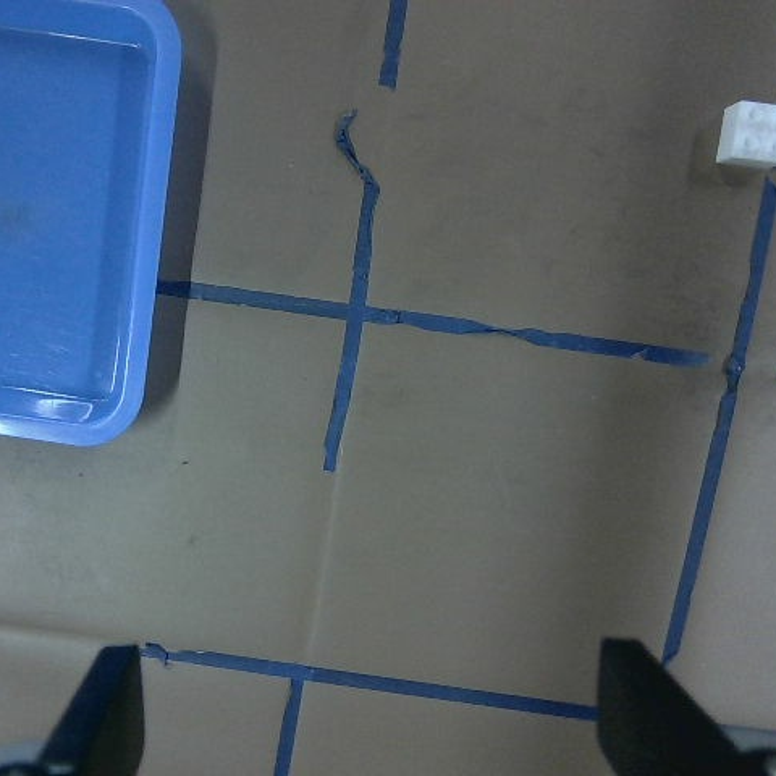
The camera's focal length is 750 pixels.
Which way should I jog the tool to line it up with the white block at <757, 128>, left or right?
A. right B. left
A

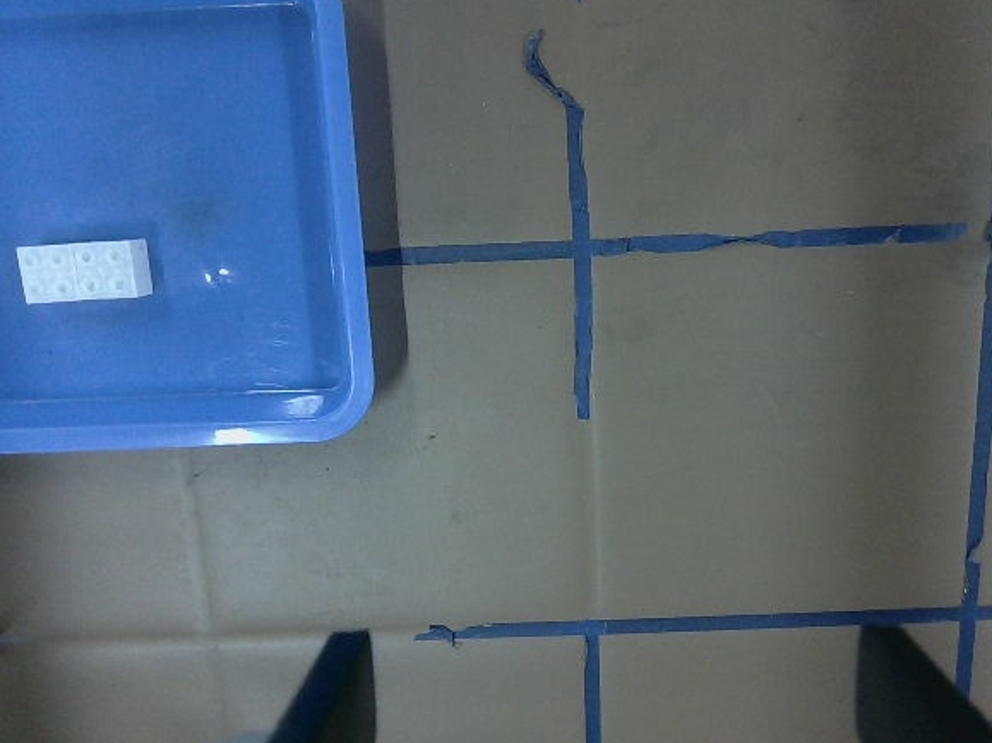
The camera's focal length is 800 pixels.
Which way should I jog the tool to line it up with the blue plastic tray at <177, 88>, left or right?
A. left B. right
A

